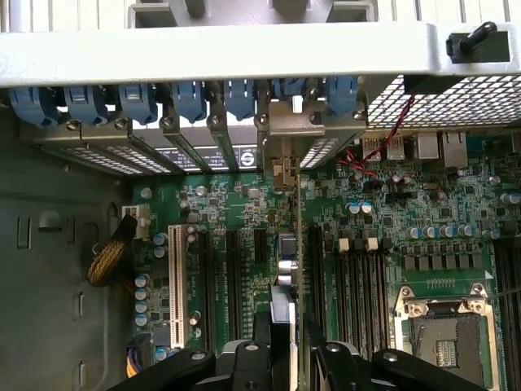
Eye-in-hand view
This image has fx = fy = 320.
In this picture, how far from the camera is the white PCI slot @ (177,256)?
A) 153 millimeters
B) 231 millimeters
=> B
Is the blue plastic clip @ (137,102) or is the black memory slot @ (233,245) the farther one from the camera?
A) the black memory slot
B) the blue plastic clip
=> A
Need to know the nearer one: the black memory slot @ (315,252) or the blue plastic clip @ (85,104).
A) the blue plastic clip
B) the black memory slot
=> A
